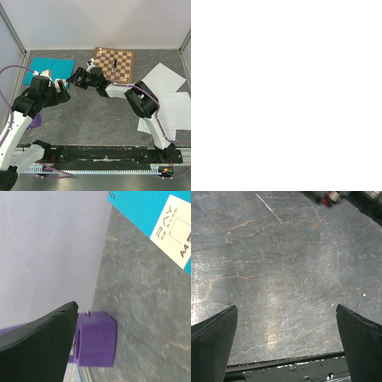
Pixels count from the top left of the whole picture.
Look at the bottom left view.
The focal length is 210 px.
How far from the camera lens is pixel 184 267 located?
196 millimetres

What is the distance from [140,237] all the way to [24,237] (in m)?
0.29

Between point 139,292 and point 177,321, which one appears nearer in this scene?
point 177,321

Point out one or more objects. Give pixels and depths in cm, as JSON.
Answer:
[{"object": "folder", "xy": [160, 192], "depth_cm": 25.3}, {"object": "purple metronome", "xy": [93, 340], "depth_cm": 39.6}]

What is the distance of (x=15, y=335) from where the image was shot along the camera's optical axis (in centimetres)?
9.6

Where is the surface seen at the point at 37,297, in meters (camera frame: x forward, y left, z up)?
(0.592, 0.147, -0.030)

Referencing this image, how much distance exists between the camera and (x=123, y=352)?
1.221ft

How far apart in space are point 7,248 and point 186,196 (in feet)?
1.39

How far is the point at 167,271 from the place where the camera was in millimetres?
259

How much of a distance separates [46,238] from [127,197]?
248 millimetres

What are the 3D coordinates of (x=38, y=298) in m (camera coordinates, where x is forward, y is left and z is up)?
(0.592, 0.145, -0.031)

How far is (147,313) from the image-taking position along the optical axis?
0.30 m

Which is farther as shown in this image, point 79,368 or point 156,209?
point 79,368

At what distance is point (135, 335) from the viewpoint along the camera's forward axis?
1.101 ft

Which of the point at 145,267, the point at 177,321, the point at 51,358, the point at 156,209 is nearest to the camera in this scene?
the point at 51,358

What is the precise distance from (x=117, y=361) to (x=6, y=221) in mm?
373

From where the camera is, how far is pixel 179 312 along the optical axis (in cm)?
23.2

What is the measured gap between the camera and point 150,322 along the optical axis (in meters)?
0.29
